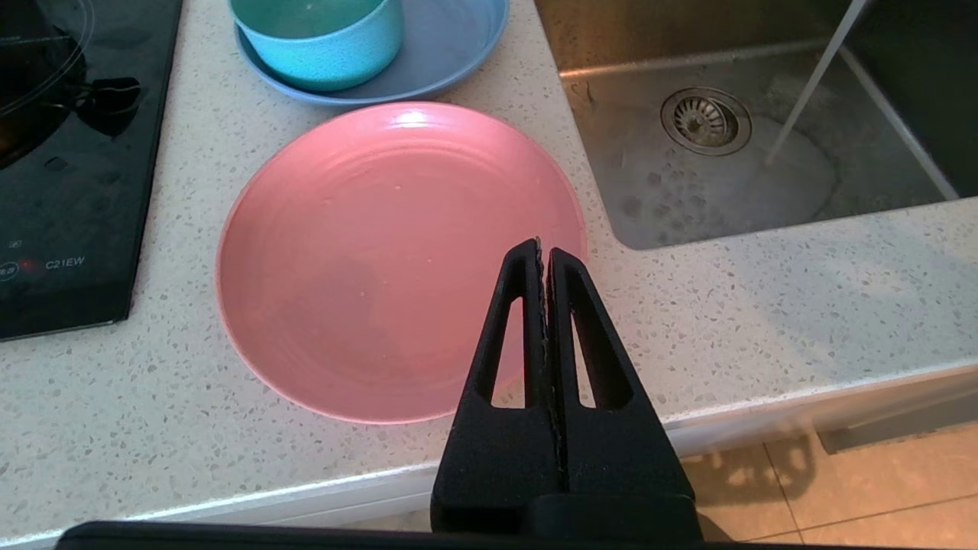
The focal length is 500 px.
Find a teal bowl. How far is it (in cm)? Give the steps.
Position in the image: (321, 38)
Edge pixels: (251, 46), (401, 46)
Size in the image = 401 - 251 = 150 px
True size ≈ 10.0 cm
Depth = focal length · true size / size in the image = 500 · 10.0 / 150 = 33.3 cm
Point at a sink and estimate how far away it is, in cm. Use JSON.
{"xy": [688, 199], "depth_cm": 59.8}
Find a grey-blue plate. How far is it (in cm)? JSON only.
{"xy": [451, 45], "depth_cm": 38.3}
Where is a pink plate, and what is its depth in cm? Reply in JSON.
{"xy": [398, 259], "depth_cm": 30.1}
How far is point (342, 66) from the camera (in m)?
0.332
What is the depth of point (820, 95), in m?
0.675
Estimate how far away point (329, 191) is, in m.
0.316
